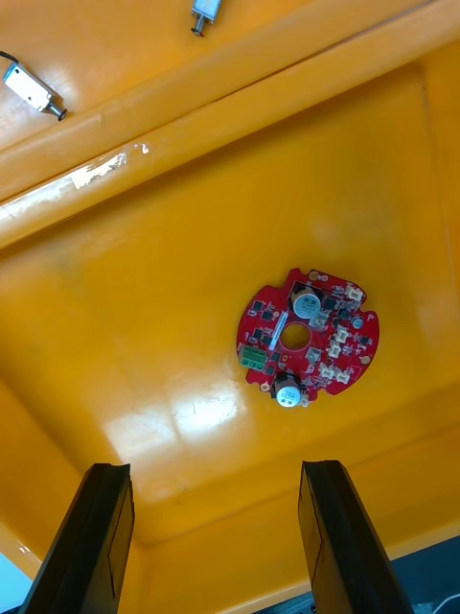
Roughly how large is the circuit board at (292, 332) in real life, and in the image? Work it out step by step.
True size ≈ 9.0 cm
Endpoints: (243, 315), (371, 360)
Size in the image = sqrt((371 - 243)^2 + (360 - 315)^2) = 136 px
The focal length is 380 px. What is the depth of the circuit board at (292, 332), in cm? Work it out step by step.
Depth = focal length * true size / size in the image = 380 * 9.0 / 136 = 25.1 cm
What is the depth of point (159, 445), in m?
0.278
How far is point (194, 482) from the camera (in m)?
0.296
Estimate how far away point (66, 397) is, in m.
0.254
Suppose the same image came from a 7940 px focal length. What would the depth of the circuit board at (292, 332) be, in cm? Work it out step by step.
Depth = focal length * true size / size in the image = 7940 * 9.0 / 136 = 525.4 cm
